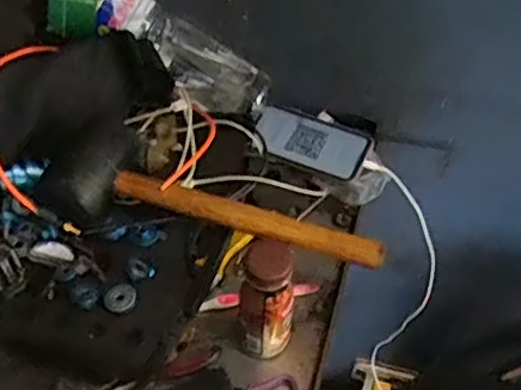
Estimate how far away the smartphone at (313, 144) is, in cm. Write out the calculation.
Edge pixels: (255, 125), (363, 161)
Actual size parallel to the image plane ≈ 13.7 cm
Size in the image = √((363 − 255)² + (161 − 125)²) = 114 px
Focal length ≈ 670 px
Depth = focal length × actual size ÷ size in the image = 670 × 13.7 ÷ 114 = 80.5 cm
